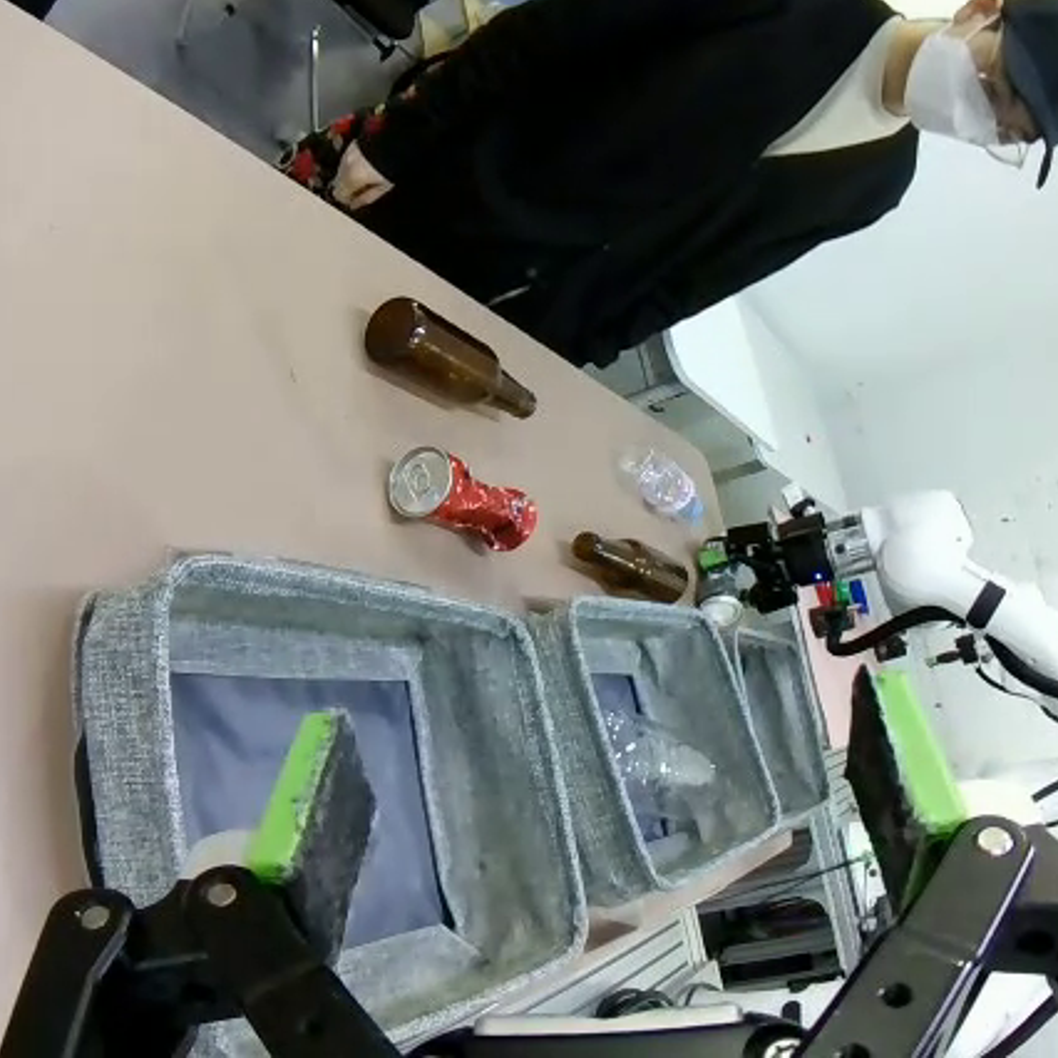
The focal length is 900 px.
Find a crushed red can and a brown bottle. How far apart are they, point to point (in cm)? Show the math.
Crushed red can: pixel (433, 488), depth ≈ 60.8 cm
Brown bottle: pixel (411, 339), depth ≈ 64.1 cm
Difference in the image plane ≈ 11.0 cm
Depth difference = 64.1 - 60.8 = 3.3 cm
Total distance = √(difference in the image plane² + depth difference²) = √(11.0² + 3.3²) = 11.5 cm
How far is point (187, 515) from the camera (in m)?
0.454
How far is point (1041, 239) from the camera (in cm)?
304.0
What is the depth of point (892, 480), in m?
3.474
